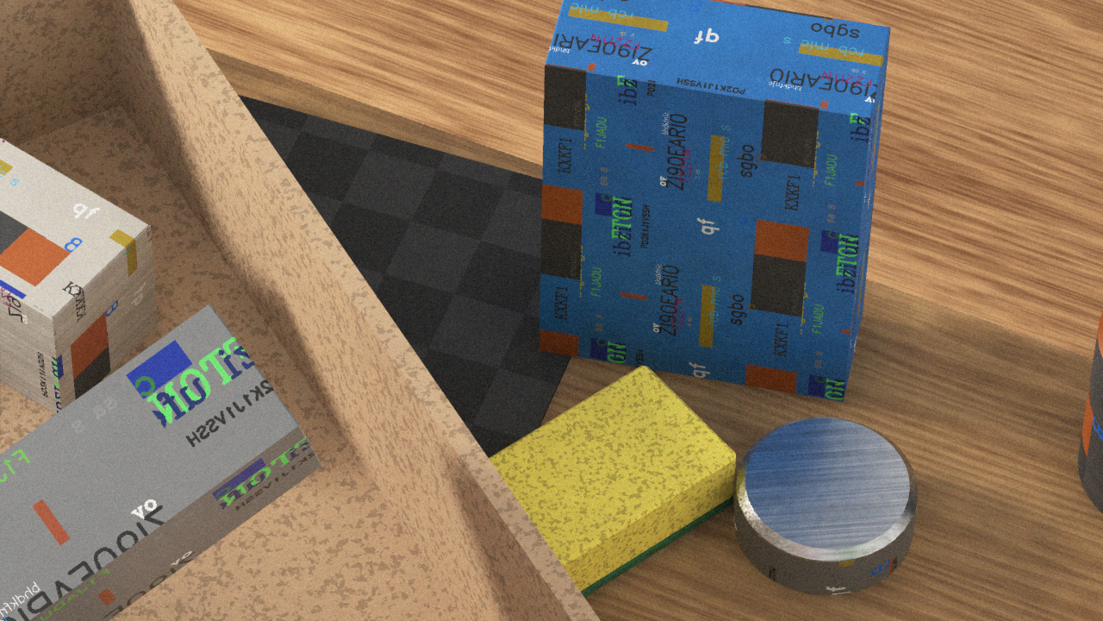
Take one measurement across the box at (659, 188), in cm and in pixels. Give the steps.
Actual span ~ 15.4 cm
Edges: (543, 177), (872, 209)
Span in pixels = sqrt((872 - 543)**2 + (209 - 177)**2) = 331 px
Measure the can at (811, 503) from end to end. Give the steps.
Actual span ~ 8.4 cm
Edges: (735, 495), (914, 516)
Span in pixels = sqrt((914 - 735)**2 + (516 - 495)**2) = 180 px
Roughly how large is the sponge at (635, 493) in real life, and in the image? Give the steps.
Actual span ~ 7.8 cm
Edges: (579, 403), (667, 544)
Span in pixels = sqrt((667 - 579)**2 + (544 - 403)**2) = 166 px
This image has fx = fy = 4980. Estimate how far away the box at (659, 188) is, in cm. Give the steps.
Depth = focal length * actual span / span in pixels = 4980 * 15.4 / 331 = 231.7 cm
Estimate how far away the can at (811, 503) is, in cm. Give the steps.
Depth = focal length * actual span / span in pixels = 4980 * 8.4 / 180 = 232.4 cm
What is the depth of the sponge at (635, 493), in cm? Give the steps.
Depth = focal length * actual span / span in pixels = 4980 * 7.8 / 166 = 234.0 cm
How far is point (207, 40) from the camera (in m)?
3.481
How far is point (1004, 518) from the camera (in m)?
2.359
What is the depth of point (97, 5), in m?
2.449
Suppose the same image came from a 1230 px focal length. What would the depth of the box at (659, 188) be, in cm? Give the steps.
Depth = focal length * actual span / span in pixels = 1230 * 15.4 / 331 = 57.2 cm
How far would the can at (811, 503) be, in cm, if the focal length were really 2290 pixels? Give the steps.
Depth = focal length * actual span / span in pixels = 2290 * 8.4 / 180 = 106.9 cm
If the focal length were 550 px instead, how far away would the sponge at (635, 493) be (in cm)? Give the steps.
Depth = focal length * actual span / span in pixels = 550 * 7.8 / 166 = 25.8 cm
